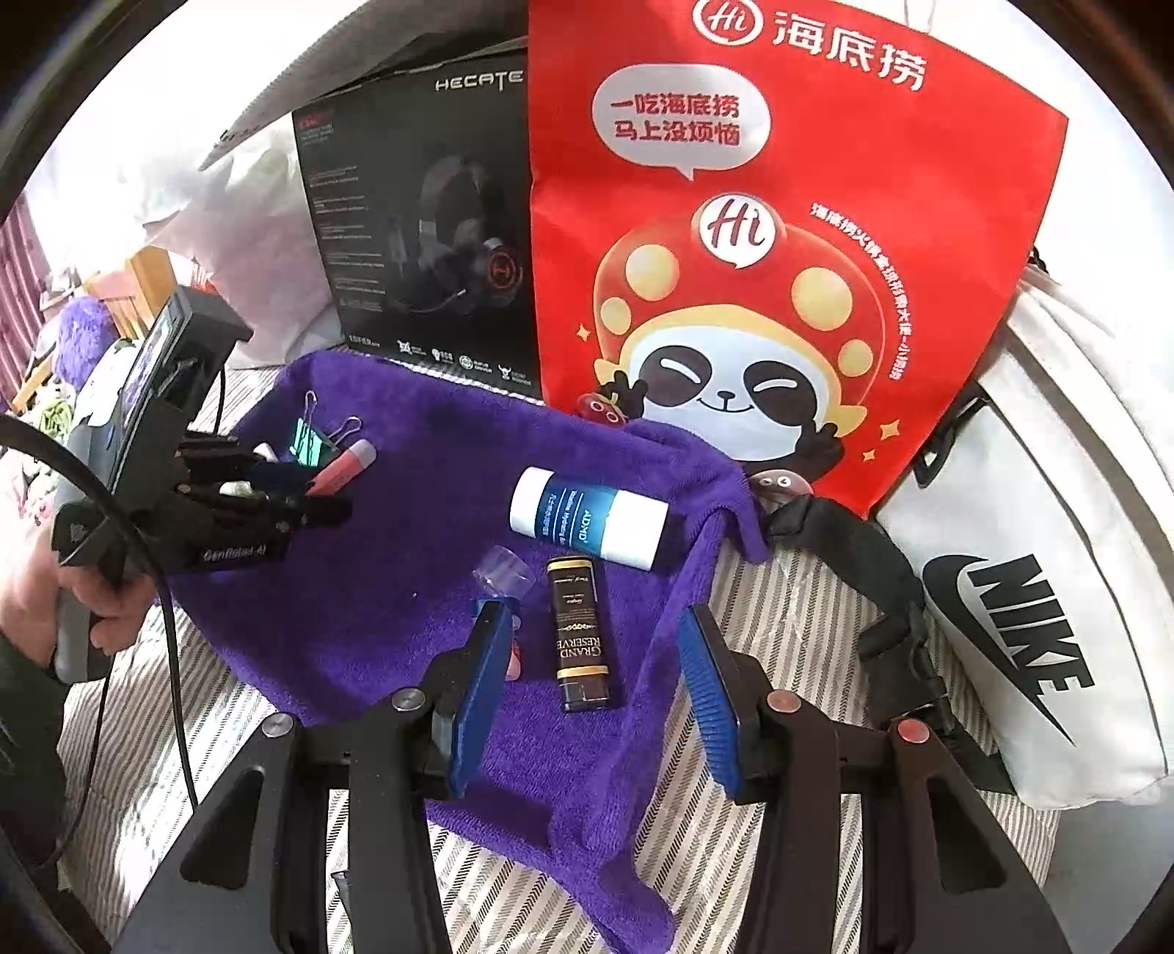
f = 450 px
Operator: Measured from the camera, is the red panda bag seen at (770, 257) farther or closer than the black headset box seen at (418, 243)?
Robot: Closer.
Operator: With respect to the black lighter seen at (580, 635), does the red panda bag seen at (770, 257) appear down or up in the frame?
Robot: Up.
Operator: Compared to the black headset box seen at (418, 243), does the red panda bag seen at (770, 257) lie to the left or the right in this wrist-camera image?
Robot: Right.
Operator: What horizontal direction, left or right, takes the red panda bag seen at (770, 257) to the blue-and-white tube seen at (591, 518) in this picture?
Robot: Left.
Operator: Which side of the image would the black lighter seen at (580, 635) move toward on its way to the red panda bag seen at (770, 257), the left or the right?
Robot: Right.
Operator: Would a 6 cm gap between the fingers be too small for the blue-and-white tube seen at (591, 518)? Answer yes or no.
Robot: No.
